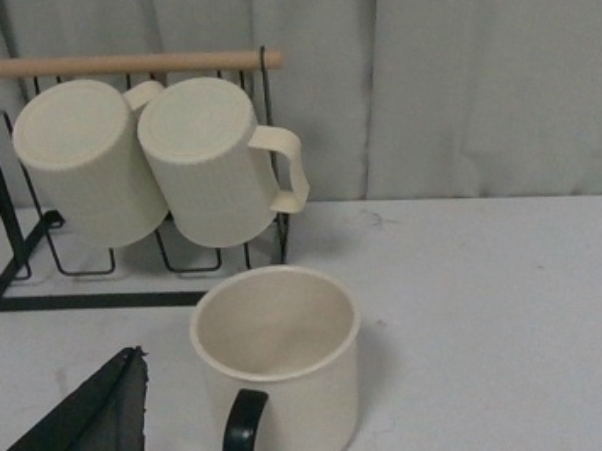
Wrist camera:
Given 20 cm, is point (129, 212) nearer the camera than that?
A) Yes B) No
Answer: B
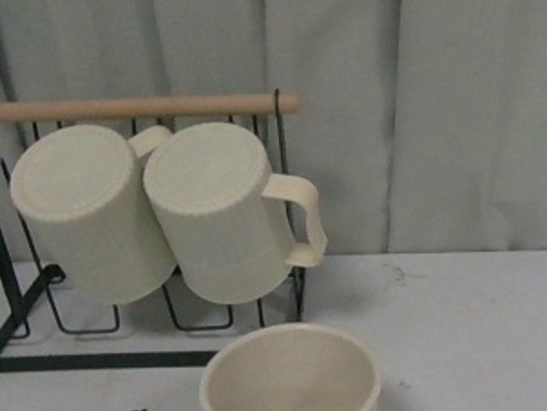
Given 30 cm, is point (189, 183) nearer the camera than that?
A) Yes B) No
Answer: B
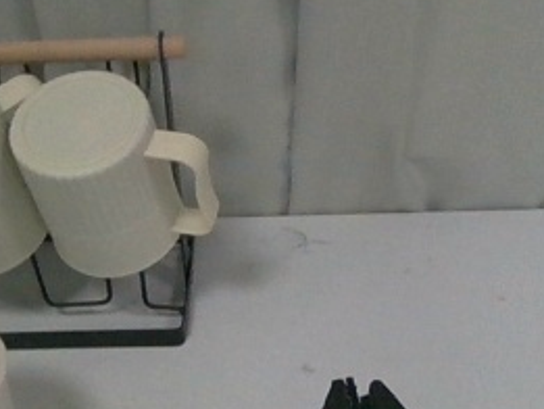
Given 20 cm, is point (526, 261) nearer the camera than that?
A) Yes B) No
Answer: B
